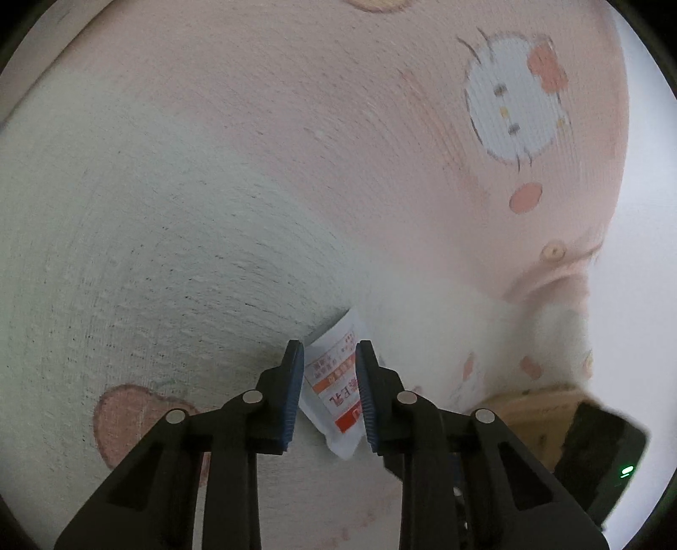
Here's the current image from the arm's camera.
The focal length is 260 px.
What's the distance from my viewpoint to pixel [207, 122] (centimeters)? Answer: 10.9 cm.
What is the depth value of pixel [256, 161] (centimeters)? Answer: 13.3 cm.
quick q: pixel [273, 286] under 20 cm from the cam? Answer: Yes.
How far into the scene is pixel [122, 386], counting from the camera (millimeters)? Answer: 71 mm.
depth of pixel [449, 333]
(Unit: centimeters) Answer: 28.2 cm.
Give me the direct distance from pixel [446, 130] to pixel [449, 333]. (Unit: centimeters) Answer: 22.1 cm.
